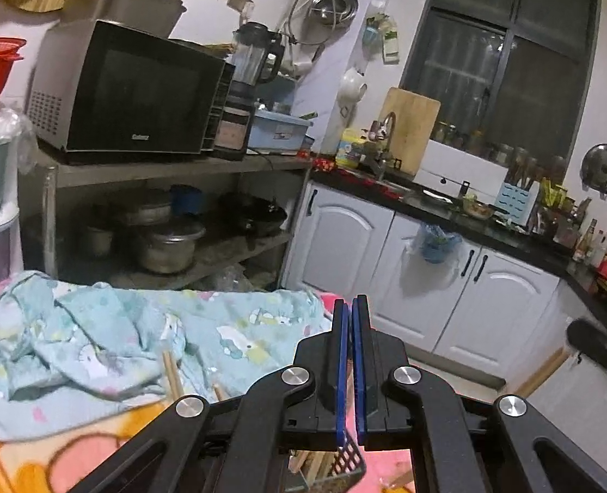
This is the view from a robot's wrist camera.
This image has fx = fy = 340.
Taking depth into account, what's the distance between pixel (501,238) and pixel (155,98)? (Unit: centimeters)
139.2 centimeters.
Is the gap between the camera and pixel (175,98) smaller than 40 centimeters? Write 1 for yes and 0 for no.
0
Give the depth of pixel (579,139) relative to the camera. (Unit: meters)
1.384 meters.
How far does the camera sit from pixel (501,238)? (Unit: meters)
1.288 meters.
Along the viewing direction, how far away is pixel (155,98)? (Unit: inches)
25.3 inches.
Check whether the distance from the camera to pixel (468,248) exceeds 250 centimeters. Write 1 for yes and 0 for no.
0
